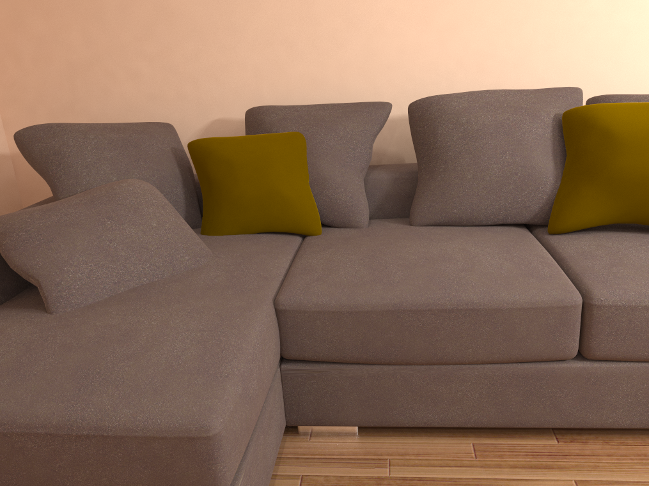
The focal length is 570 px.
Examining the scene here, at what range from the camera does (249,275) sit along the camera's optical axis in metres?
2.07

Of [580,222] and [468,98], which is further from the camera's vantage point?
[468,98]

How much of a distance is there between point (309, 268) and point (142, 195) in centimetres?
71

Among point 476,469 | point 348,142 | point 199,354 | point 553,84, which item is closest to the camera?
point 199,354

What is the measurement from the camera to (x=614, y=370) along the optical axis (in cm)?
183

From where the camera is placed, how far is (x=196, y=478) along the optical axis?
1.34 meters

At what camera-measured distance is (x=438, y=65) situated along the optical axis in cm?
296

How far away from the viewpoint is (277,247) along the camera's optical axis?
2.39m

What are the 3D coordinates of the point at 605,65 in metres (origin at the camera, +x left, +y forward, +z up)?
(-1.42, 2.88, 0.90)

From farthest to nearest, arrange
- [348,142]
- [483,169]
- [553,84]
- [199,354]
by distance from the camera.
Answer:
[553,84]
[348,142]
[483,169]
[199,354]

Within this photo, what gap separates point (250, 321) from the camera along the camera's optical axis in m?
1.74

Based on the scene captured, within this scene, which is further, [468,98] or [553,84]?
[553,84]

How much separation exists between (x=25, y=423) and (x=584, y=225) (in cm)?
202

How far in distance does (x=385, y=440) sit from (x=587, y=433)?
699mm

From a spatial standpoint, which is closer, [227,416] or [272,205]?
[227,416]

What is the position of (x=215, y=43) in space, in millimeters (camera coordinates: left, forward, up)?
(587, 3046, 1075)

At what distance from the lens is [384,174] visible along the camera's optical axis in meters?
2.72

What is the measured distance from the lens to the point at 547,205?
2376 mm

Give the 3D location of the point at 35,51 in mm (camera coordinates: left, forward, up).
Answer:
(1613, 3164, 1070)

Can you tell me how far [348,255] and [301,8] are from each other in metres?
1.49

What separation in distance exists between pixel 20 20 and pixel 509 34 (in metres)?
2.63

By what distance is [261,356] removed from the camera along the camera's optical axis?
66.0 inches

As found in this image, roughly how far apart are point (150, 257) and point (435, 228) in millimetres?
1190
